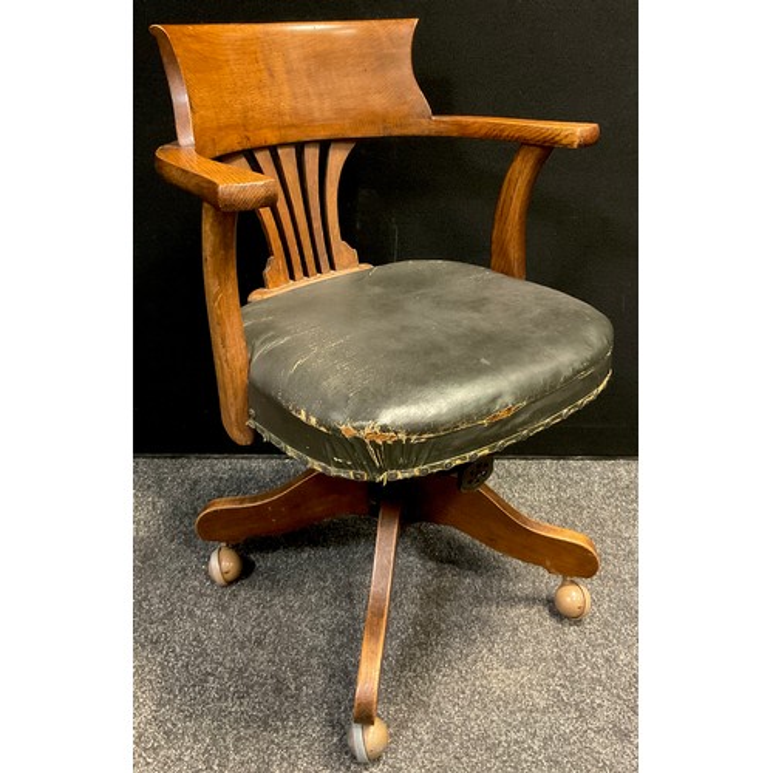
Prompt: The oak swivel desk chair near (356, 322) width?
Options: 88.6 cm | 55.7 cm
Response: 55.7 cm

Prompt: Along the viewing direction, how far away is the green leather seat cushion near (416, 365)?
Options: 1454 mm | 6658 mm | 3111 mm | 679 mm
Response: 1454 mm

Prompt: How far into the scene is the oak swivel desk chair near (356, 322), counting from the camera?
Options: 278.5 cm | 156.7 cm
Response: 156.7 cm

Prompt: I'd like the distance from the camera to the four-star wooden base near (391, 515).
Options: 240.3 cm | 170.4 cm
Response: 170.4 cm

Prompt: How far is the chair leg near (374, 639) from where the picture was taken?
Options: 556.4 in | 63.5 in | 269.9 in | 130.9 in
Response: 63.5 in

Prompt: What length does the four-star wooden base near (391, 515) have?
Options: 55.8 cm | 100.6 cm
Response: 55.8 cm

